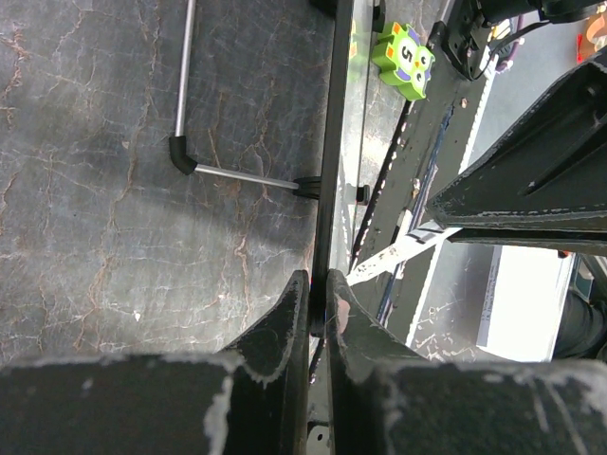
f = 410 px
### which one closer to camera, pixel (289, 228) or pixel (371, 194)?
pixel (289, 228)

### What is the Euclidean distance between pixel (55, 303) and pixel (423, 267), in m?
0.347m

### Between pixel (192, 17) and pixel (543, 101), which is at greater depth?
pixel (192, 17)

